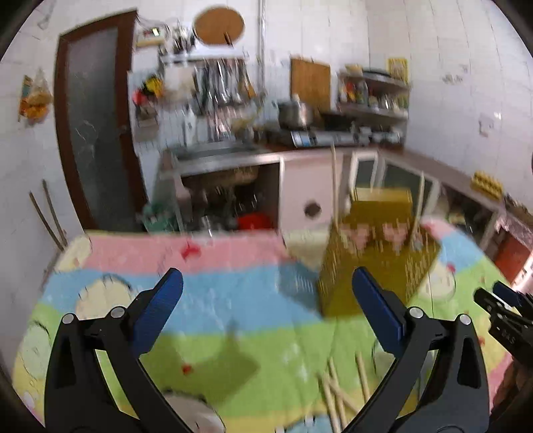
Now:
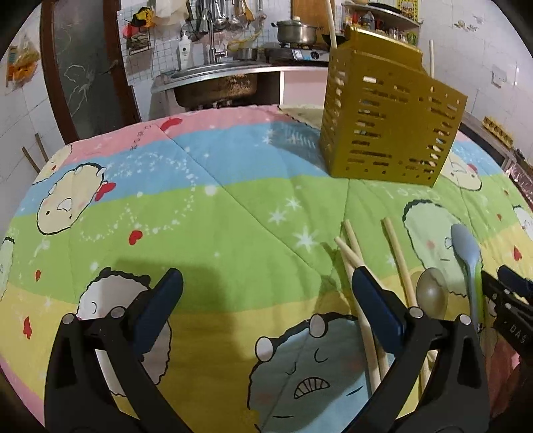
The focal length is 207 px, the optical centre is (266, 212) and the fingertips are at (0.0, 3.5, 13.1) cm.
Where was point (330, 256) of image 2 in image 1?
[318, 382]
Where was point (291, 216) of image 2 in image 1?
[294, 358]
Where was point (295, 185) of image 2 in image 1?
[297, 334]
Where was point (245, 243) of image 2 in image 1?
[265, 377]
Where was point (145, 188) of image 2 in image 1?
[185, 330]
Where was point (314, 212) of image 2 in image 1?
[309, 355]
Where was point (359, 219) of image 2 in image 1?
[339, 357]
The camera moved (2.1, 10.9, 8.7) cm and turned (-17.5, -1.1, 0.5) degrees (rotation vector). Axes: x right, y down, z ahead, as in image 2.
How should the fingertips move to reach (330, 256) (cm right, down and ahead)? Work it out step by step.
Match in image 1: (318, 382)
Lens distortion: too large to triangulate
Estimated depth ~ 14.0 cm
Right of the camera ~ 4.6 cm
Down from the camera ~ 3.2 cm
From the fingertips = (right, down, depth) - fingertips = (4.6, 3.2, 14.0) - (0.0, 3.5, 13.1) = (4.6, -0.3, 0.9) cm
Is that point where the fingertips would close? maybe
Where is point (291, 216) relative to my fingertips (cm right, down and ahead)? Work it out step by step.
Match in image 1: (294, 358)
Lens distortion: too large to triangulate
Estimated depth ~ 16.6 cm
Right of the camera = (x - centre x) * depth / focal length = (291 - 266) * 16.6 / 207 = 2.0 cm
Down from the camera = (y - centre y) * depth / focal length = (216 - 212) * 16.6 / 207 = 0.3 cm
From the fingertips = (right, down, depth) - fingertips = (2.0, 0.3, 16.6) - (0.0, 3.5, 13.1) = (2.0, -3.2, 3.5) cm
Is that point where the fingertips would close? no
